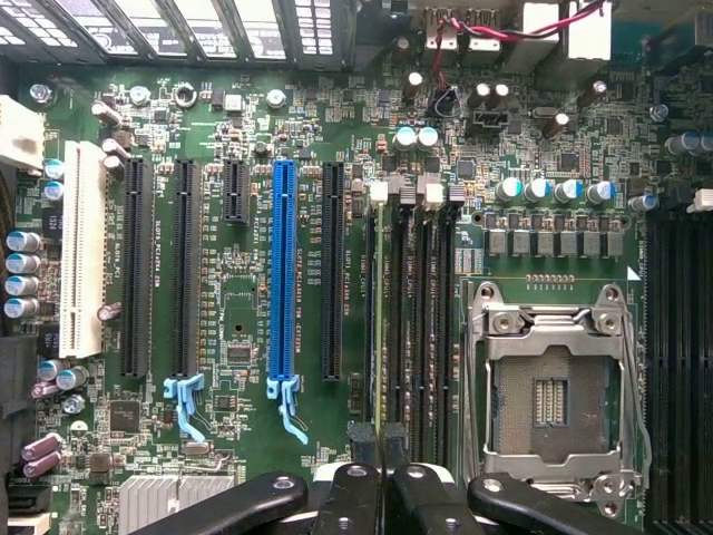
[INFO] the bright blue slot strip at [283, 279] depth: 18 centimeters
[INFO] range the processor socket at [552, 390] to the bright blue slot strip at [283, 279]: 13 centimeters
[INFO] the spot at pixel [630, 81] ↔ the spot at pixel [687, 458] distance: 17 centimeters
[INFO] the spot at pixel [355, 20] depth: 16 centimeters
